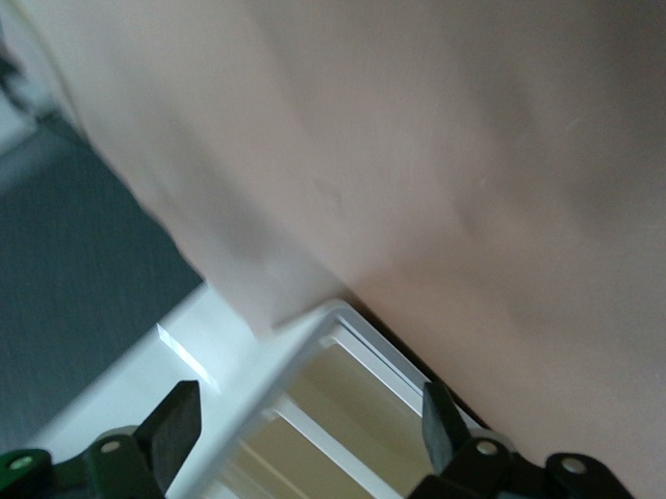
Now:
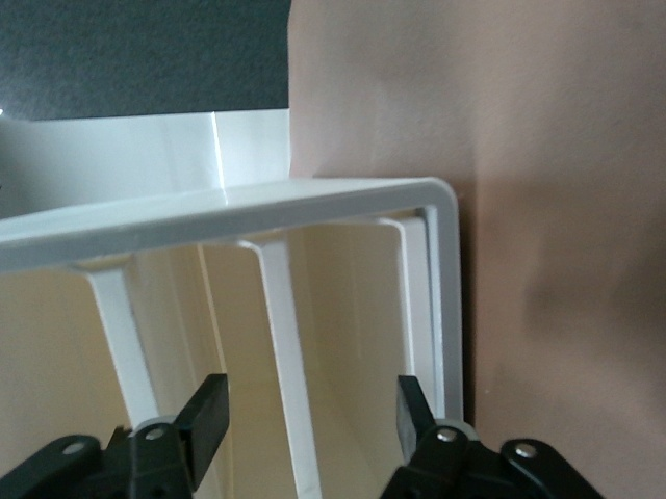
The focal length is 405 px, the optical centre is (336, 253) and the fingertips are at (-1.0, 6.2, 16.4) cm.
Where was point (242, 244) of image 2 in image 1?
[268, 417]
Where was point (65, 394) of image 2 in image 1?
out of view
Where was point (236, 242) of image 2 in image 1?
[263, 419]
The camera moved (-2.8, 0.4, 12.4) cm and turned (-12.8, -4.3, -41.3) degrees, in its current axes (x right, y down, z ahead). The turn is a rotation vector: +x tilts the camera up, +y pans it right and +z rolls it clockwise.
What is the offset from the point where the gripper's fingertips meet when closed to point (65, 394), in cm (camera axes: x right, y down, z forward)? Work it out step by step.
In image 1: out of view, so can't triangulate
Depth ≈ 21.8 cm
Right of the camera ≈ -14.8 cm
Down from the camera ≈ 7.7 cm
From the fingertips = (right, down, depth) − fingertips = (-14.8, 7.7, 21.8) − (-1.0, 6.2, 16.4) = (-13.8, 1.5, 5.4) cm
Is that point where the fingertips would close? no
